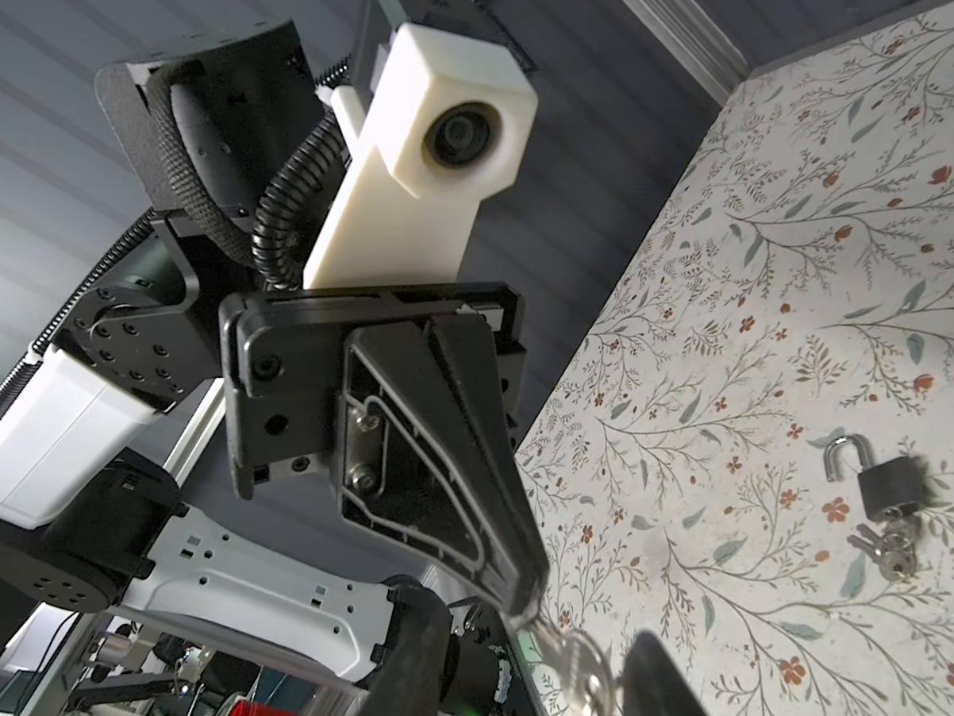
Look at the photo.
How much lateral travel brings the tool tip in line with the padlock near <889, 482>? 215 mm to the right
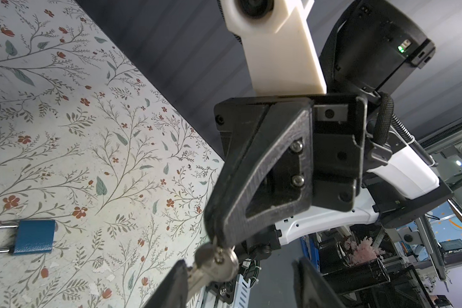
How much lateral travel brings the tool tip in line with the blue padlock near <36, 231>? 250 mm to the left
